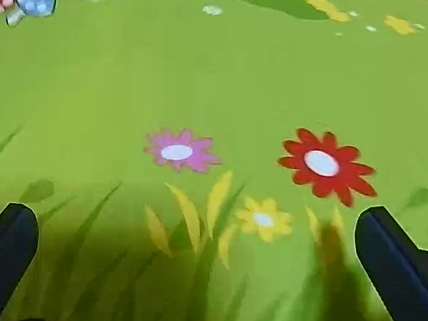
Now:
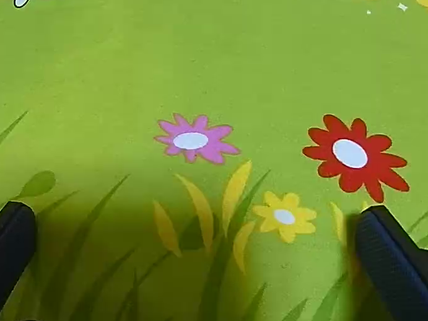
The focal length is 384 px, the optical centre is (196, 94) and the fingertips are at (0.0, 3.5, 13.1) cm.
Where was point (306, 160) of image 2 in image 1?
[282, 169]
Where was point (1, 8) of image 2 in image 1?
out of view
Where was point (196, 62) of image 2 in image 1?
[179, 80]
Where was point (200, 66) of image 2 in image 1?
[183, 84]
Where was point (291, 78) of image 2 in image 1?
[267, 95]
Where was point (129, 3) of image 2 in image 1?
[116, 24]
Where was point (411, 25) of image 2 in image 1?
[379, 44]
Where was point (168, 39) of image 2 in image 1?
[153, 58]
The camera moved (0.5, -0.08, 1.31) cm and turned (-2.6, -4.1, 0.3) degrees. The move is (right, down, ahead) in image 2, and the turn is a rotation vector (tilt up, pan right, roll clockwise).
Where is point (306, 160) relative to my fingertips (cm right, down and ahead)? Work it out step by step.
In image 1: (282, 169)
Lens distortion: small
Corrected for the turn = (282, 169) rotated by (2.6, 4.1, -0.3) degrees = (311, 152)
Parallax in y = 152 - 160 = -8 px, too small to triangulate
Depth by eye ≈ 12.8 cm
Right of the camera ≈ 3.8 cm
Down from the camera ≈ 2.3 cm
Offset = (right, down, depth) - fingertips = (3.8, 2.3, 12.8) - (0.0, 3.5, 13.1) = (3.8, -1.2, -0.3) cm
Would the fingertips close on that exact spot? maybe
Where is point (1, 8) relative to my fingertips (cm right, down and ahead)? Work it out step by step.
In image 1: out of view, so can't triangulate
Depth by eye ≈ 17.8 cm
Right of the camera ≈ -10.1 cm
Down from the camera ≈ -4.5 cm
Offset = (right, down, depth) - fingertips = (-10.1, -4.5, 17.8) - (0.0, 3.5, 13.1) = (-10.1, -8.0, 4.7) cm
Would the fingertips close on that exact spot? no
